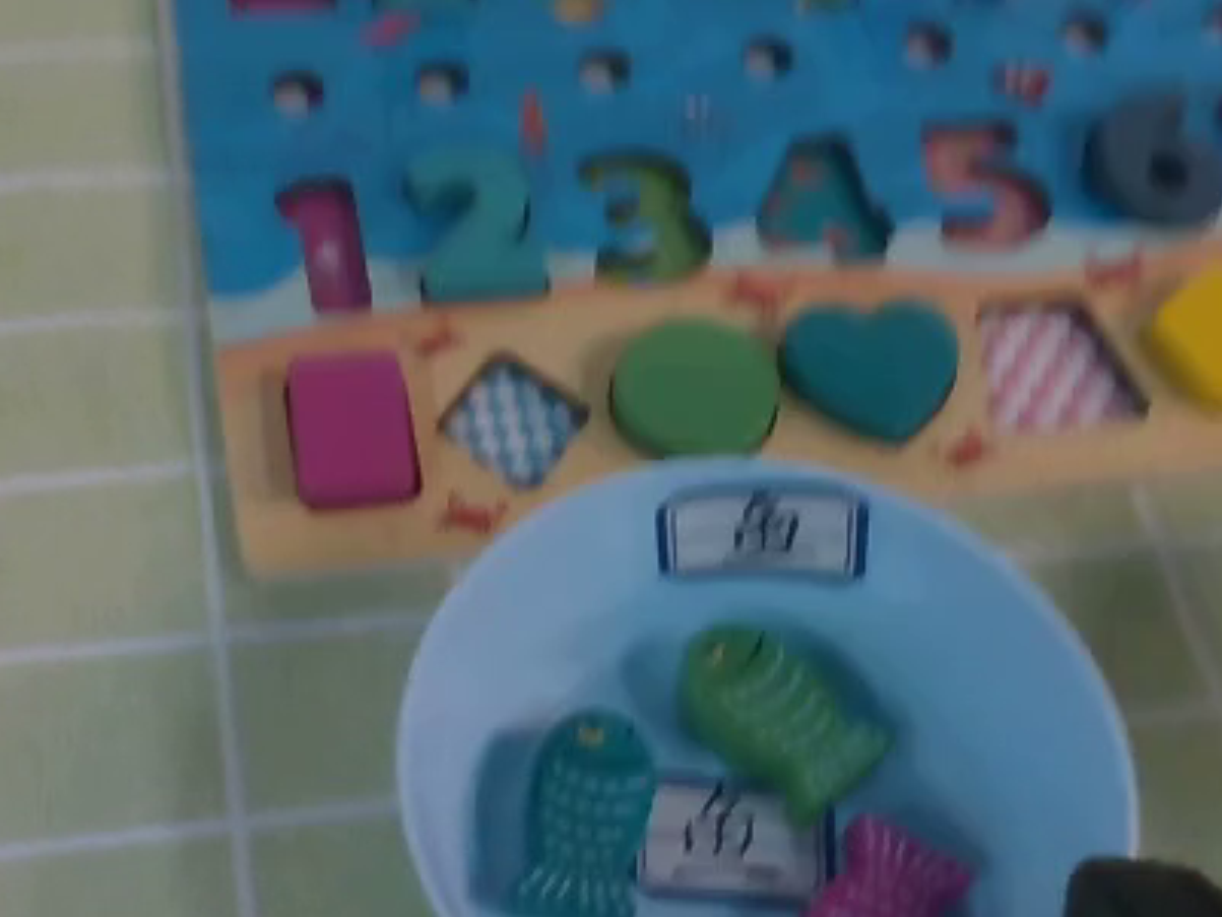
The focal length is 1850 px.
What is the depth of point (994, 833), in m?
0.330
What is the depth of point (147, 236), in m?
0.402
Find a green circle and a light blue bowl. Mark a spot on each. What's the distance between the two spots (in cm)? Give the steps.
Green circle: pixel (696, 385), depth ~ 37.7 cm
Light blue bowl: pixel (1010, 766), depth ~ 32.6 cm
Offset across the image ~ 8.8 cm
Depth offset = 37.7 - 32.6 = 5.1 cm
Distance = sqrt(offset across the image**2 + depth offset**2) = sqrt(8.8**2 + 5.1**2) = 10.2 cm
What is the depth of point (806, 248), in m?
0.406
